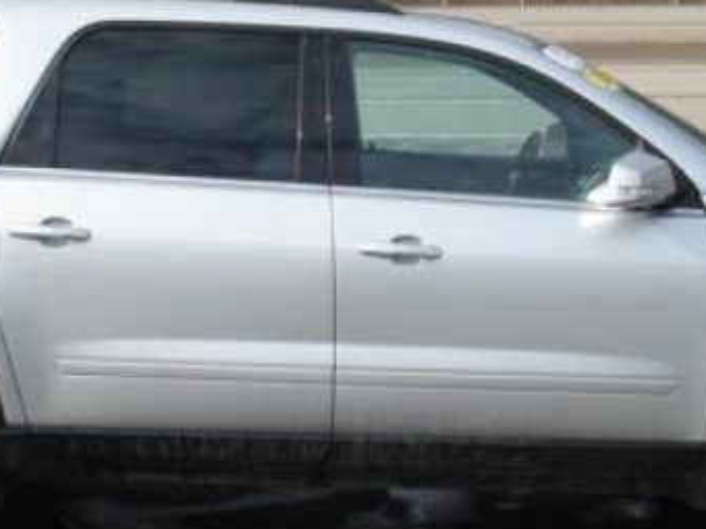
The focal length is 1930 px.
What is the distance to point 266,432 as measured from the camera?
5.68 metres

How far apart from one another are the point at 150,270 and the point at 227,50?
0.75 m

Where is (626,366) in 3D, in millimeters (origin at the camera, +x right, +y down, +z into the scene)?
(795, 296, 5633)

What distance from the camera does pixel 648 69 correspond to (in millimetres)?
26059

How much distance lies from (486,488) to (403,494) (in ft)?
3.69

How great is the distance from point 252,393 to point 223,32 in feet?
3.65

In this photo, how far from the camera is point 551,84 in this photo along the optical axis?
5830 mm

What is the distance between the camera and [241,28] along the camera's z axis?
5.86m

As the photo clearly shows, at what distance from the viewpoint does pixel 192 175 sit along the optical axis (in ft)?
18.7

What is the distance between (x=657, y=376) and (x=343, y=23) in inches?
56.0

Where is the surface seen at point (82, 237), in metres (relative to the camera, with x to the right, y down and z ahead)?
(-0.79, -0.08, 5.59)

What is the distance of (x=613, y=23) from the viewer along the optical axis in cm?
3405

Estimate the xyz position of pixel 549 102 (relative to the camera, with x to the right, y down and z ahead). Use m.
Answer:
(0.59, -0.49, 5.83)

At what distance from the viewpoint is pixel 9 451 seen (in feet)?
18.8

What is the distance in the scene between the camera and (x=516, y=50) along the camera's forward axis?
5.89 metres

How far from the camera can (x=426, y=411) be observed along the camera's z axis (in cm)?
563

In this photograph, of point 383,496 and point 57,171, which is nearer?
point 57,171

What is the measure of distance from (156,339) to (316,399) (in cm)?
50

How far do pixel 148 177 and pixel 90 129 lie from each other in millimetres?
252

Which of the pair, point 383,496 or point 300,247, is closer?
point 300,247
